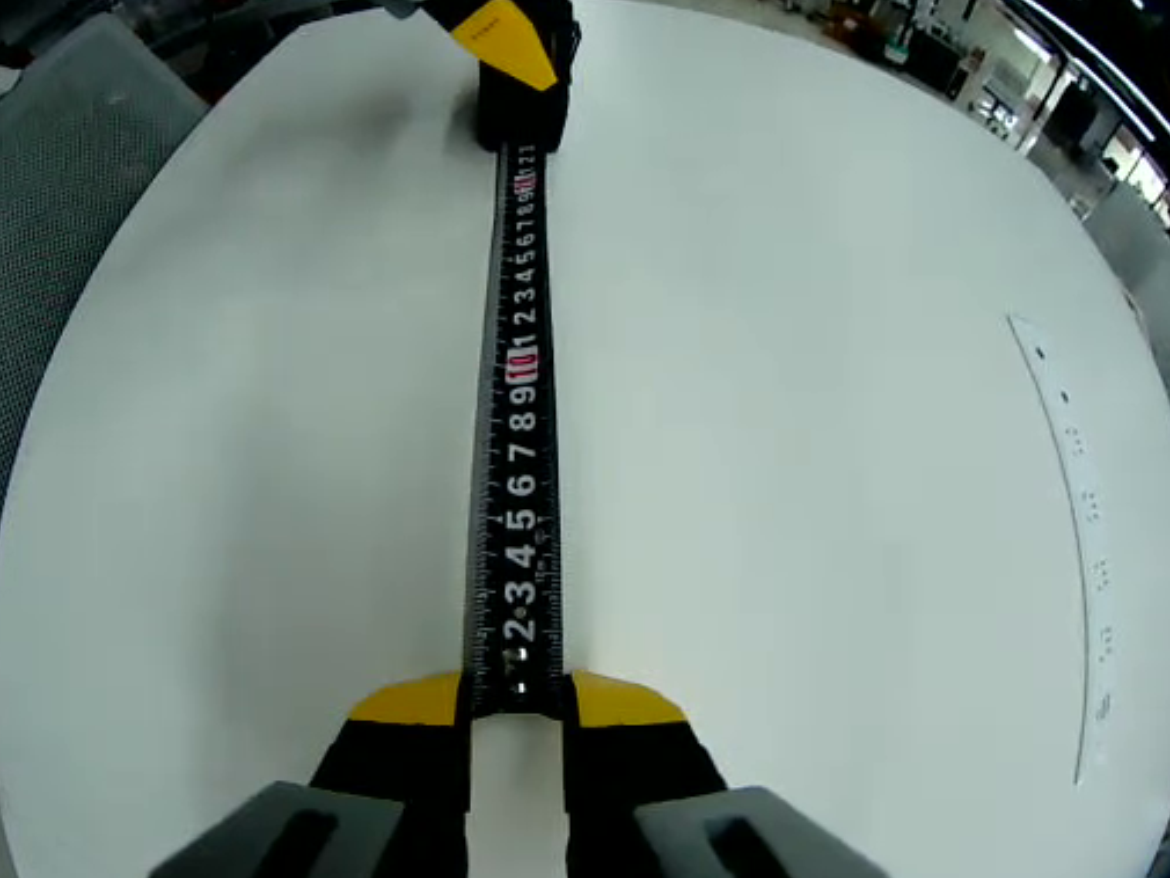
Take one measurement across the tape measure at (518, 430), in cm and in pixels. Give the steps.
True span: about 2.3 cm
Opposite edges: (478, 430), (554, 430)
Span in the image = 554 - 478 = 76 px
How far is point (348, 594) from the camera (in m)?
0.134
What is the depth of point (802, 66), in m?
0.315
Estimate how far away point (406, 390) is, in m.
0.161
